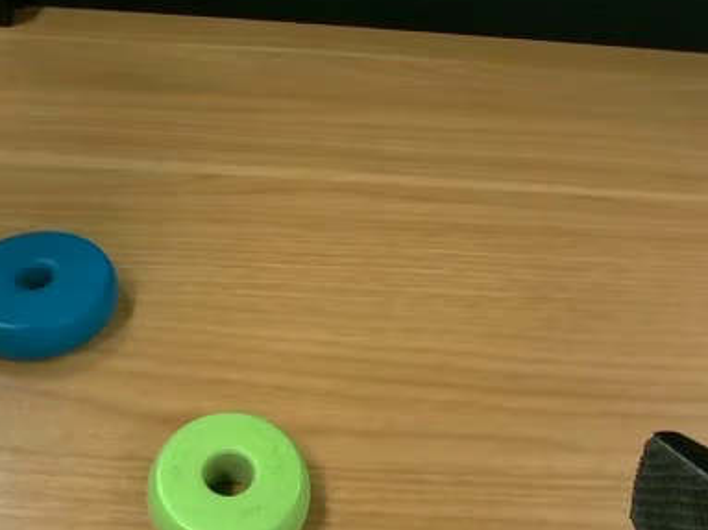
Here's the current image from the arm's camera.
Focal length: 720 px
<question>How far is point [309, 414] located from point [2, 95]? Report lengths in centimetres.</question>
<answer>31.7 centimetres</answer>
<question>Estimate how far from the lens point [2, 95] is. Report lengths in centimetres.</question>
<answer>44.7 centimetres</answer>
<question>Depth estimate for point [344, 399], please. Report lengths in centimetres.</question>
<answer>29.4 centimetres</answer>
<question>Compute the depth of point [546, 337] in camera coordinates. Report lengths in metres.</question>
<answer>0.339 metres</answer>
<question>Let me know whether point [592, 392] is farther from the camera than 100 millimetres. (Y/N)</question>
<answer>Y</answer>
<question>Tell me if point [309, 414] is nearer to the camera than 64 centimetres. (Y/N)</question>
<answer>Y</answer>
